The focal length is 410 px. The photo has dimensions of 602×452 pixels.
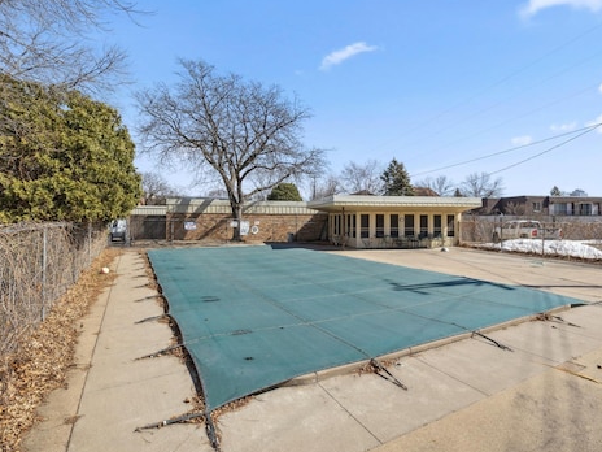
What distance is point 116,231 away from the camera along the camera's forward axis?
1064 inches

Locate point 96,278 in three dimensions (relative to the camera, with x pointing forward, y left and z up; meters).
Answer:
(11.52, 5.46, -1.40)

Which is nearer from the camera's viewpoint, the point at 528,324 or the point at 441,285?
the point at 528,324

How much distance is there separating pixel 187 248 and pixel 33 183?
39.3 ft

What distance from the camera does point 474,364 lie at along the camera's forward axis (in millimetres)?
4768

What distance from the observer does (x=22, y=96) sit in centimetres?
665

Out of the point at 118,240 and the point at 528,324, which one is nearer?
the point at 528,324

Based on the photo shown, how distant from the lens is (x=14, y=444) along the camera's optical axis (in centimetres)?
340

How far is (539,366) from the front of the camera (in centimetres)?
464

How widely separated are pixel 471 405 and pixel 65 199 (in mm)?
9621

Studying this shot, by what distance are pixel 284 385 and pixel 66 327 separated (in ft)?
13.5

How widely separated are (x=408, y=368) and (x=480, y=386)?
0.82 meters

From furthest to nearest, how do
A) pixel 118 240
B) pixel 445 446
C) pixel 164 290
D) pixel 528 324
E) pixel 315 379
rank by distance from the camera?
pixel 118 240 > pixel 164 290 > pixel 528 324 > pixel 315 379 > pixel 445 446

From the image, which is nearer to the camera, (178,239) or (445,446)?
(445,446)

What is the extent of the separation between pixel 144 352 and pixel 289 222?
22.7m

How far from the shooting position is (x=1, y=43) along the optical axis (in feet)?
18.2

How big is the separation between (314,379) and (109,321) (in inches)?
170

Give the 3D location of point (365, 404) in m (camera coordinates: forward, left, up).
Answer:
(3.89, -0.62, -1.70)

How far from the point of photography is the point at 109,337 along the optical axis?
6229 mm

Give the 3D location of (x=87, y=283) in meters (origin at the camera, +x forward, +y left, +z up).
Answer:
(10.34, 5.11, -1.38)

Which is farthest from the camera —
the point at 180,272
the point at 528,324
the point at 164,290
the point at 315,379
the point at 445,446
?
the point at 180,272

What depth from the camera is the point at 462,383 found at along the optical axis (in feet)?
14.0

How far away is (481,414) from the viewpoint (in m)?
3.62
